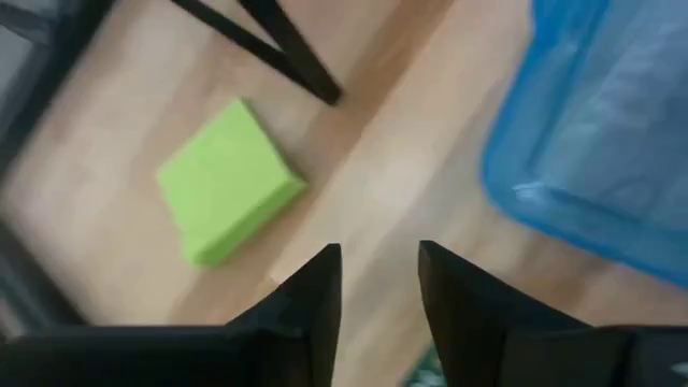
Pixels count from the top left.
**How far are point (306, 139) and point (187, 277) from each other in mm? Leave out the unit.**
114

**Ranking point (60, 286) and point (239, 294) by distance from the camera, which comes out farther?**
point (60, 286)

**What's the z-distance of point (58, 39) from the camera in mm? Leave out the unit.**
265

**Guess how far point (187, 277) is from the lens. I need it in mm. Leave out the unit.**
216

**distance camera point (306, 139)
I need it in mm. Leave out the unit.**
208

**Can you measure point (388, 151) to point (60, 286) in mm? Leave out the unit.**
246

